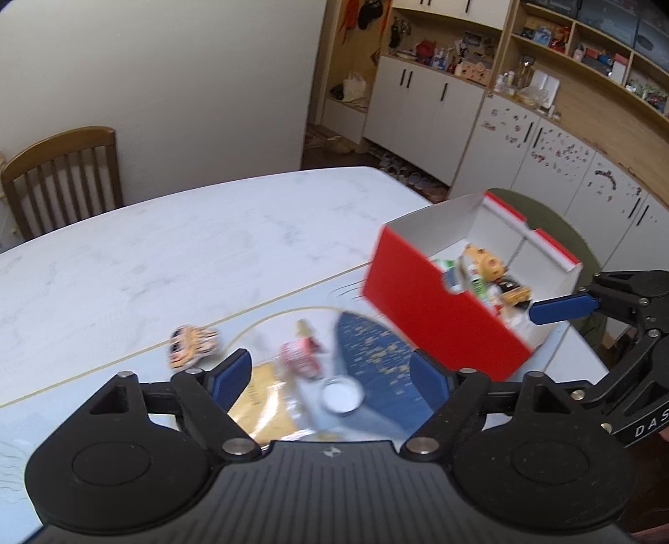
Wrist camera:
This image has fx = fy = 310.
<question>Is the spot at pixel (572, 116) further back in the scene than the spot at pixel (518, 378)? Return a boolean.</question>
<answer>true</answer>
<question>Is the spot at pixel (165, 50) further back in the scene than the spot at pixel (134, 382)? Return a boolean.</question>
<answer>true</answer>
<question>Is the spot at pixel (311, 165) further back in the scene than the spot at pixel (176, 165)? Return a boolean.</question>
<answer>true</answer>
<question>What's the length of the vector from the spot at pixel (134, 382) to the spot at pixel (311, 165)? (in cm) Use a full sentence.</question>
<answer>The Euclidean distance from the spot at pixel (134, 382) to the spot at pixel (311, 165) measures 254.8 centimetres.</answer>
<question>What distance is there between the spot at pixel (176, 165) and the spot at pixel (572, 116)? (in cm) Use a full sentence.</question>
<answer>The 3D distance between the spot at pixel (176, 165) and the spot at pixel (572, 116) comes to 233.8 centimetres.</answer>
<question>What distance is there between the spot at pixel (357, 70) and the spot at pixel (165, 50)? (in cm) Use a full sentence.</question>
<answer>The distance of the spot at pixel (357, 70) from the spot at pixel (165, 50) is about 226.7 centimetres.</answer>
